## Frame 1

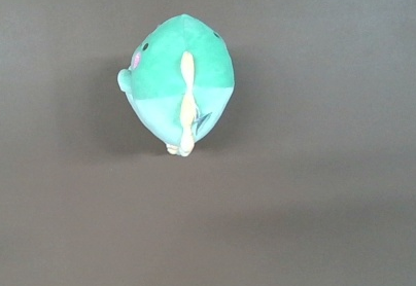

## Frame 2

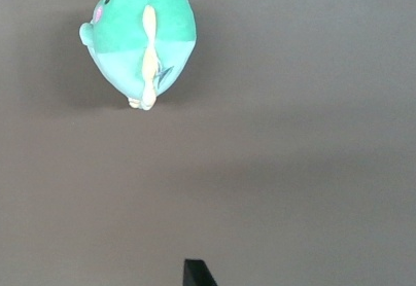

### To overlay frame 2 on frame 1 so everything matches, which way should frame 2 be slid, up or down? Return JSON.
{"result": "down"}

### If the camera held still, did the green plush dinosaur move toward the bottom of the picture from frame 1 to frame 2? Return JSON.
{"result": "no"}

